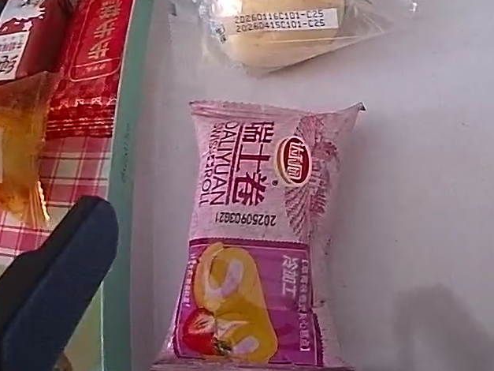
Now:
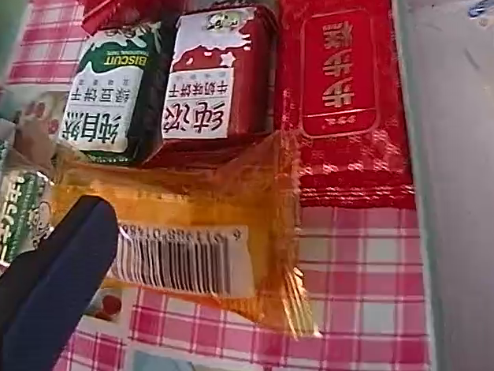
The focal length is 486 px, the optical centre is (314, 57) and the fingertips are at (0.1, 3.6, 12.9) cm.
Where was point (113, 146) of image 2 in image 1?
out of view
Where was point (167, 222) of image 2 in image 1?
out of view
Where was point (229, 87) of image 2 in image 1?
[24, 44]
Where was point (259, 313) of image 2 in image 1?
[12, 205]
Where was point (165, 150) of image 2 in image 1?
out of view
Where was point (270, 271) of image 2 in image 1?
[20, 171]
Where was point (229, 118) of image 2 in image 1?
[18, 65]
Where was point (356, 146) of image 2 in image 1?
[100, 85]
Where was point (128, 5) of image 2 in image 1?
out of view
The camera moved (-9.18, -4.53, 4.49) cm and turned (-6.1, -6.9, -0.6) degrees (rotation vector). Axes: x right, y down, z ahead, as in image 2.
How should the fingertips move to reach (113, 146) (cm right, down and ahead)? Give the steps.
Same point in image 1: out of view, so can't triangulate
Depth ≈ 19.3 cm
Right of the camera ≈ -8.6 cm
Down from the camera ≈ 3.8 cm
From the fingertips = (right, down, depth) - fingertips = (-8.6, 3.8, 19.3) - (0.1, 3.6, 12.9) = (-8.7, 0.2, 6.4) cm
If I closed now, would that point be between the fingertips? no
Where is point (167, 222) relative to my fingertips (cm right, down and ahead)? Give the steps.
Same point in image 1: out of view, so can't triangulate
Depth ≈ 14.7 cm
Right of the camera ≈ -4.8 cm
Down from the camera ≈ 5.4 cm
From the fingertips = (right, down, depth) - fingertips = (-4.8, 5.4, 14.7) - (0.1, 3.6, 12.9) = (-4.9, 1.8, 1.8) cm
If I closed now, would that point be between the fingertips? no
